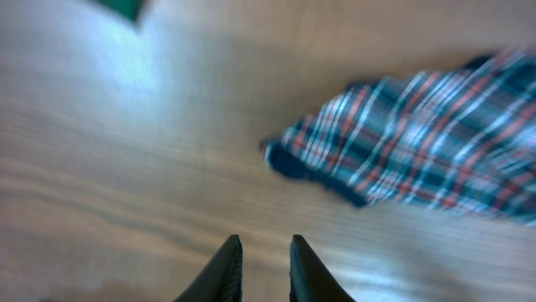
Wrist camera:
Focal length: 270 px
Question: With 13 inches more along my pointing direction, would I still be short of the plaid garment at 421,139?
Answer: No.

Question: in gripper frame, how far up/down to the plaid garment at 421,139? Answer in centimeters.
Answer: 5.8 centimeters down.

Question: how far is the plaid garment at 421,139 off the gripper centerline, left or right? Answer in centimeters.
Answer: 18.5 centimeters to the right.

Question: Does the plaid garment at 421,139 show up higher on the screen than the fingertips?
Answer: Yes.

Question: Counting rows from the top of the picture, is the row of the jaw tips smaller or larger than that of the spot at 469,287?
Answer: Smaller.

